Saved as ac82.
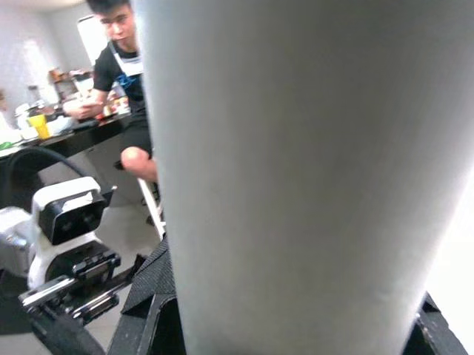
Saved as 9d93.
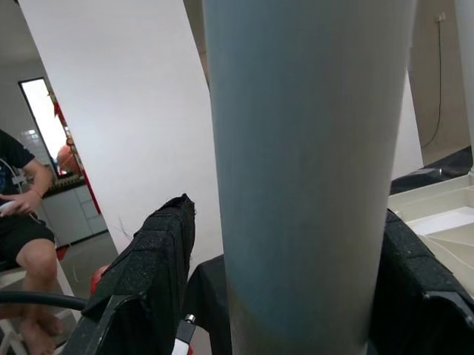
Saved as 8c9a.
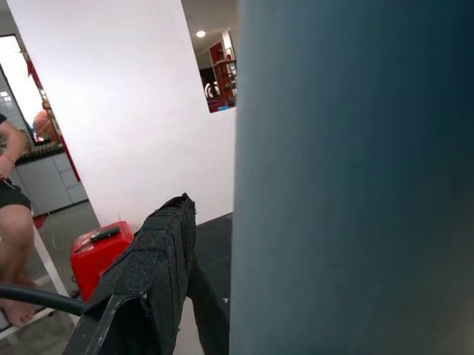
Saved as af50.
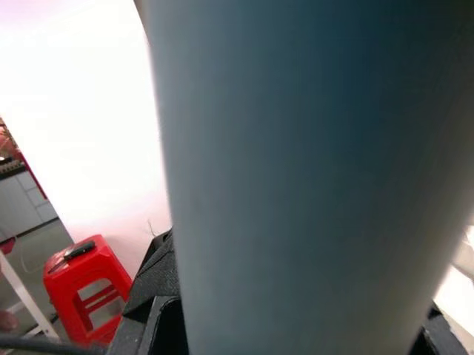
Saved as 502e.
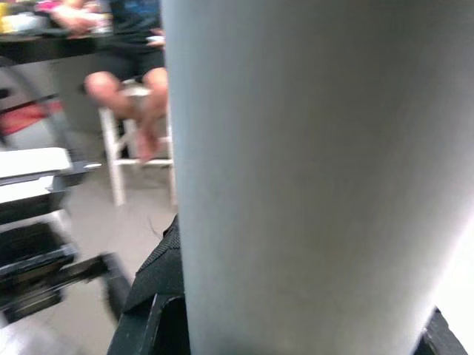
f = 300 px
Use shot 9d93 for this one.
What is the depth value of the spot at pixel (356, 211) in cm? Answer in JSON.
{"result_cm": 5.7}

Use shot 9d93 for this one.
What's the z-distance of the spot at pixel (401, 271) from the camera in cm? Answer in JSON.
{"result_cm": 6.2}

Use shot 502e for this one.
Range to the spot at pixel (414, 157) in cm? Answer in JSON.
{"result_cm": 4.3}

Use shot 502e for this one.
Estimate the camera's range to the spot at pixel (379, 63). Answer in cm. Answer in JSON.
{"result_cm": 3.8}

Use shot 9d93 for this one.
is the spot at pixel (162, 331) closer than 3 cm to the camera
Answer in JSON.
{"result": false}

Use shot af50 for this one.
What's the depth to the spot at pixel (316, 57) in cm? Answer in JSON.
{"result_cm": 3.5}

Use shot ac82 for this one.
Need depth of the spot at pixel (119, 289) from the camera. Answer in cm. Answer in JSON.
{"result_cm": 23.8}

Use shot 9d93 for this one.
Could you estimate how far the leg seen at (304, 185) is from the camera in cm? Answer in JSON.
{"result_cm": 5.4}

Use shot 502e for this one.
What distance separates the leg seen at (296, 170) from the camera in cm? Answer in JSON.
{"result_cm": 4.4}

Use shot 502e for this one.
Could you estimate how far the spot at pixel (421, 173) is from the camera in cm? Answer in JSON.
{"result_cm": 4.4}

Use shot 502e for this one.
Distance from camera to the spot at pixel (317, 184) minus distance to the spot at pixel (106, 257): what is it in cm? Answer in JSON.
{"result_cm": -15.5}

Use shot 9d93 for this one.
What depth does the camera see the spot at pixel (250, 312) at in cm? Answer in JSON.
{"result_cm": 7.1}

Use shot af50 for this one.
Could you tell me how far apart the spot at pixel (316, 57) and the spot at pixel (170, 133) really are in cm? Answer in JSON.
{"result_cm": 2.5}

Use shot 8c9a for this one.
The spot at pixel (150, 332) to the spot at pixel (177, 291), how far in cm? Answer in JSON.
{"result_cm": 1.4}

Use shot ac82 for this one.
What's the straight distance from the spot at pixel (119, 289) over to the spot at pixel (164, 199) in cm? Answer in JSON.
{"result_cm": 21.7}

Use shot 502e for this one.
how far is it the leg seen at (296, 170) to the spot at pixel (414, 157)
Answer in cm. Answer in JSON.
{"result_cm": 1.7}

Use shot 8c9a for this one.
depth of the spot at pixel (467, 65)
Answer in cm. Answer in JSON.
{"result_cm": 4.0}

